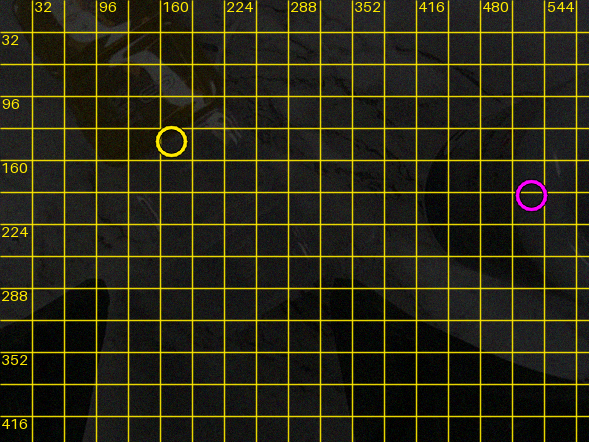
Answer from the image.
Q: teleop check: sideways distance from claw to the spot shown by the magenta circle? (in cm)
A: 6.2 centimeters right
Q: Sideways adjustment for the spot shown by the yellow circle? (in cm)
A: 1.2 centimeters left
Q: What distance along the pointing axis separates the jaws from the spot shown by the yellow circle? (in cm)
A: approximately 2.6 centimeters
